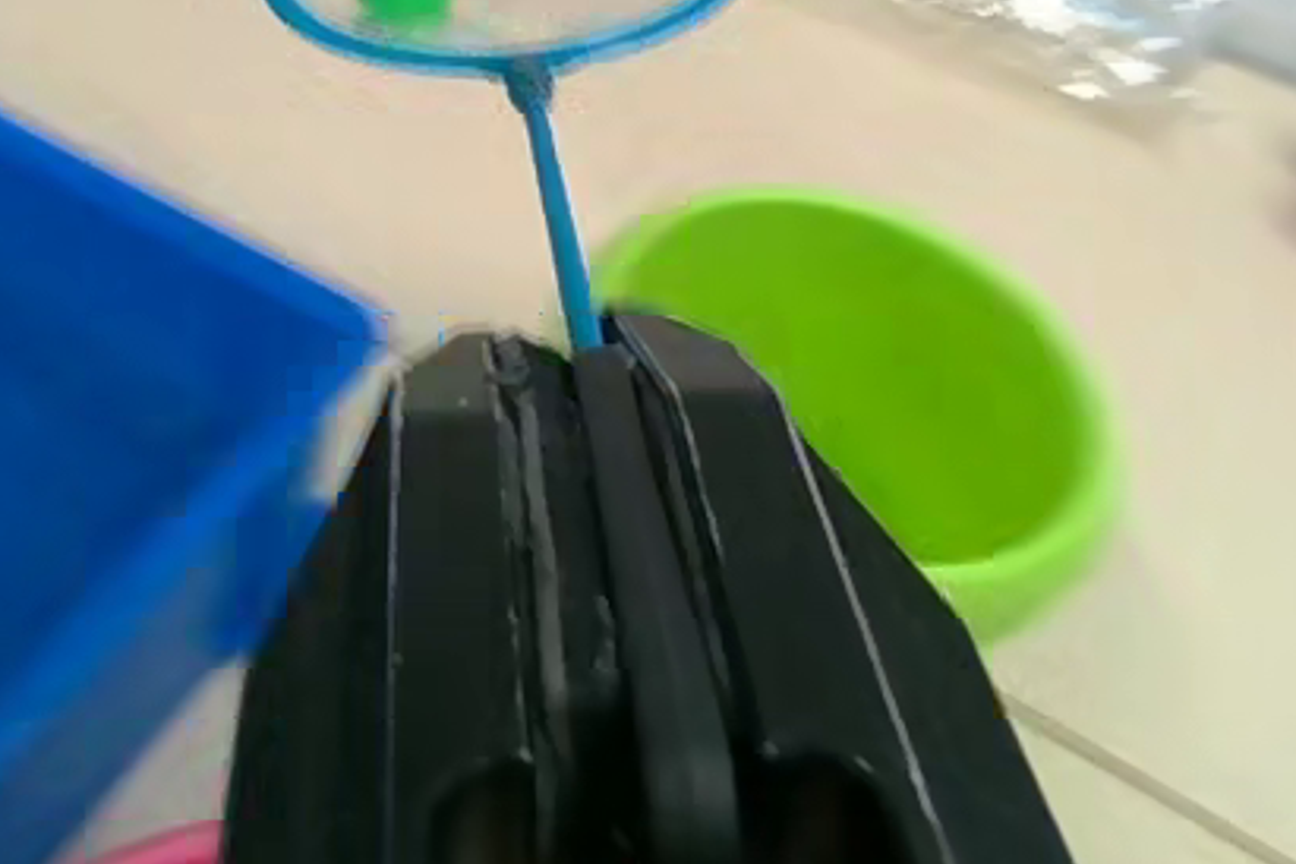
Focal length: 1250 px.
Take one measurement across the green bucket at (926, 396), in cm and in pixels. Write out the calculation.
Actual size ≈ 10.2 cm
Endpoints: (703, 196), (1095, 548)
Apparent size = sqrt((1095 - 703)^2 + (548 - 196)^2) = 527 px
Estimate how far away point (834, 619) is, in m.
0.062
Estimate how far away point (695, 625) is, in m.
0.062
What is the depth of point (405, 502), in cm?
6.7
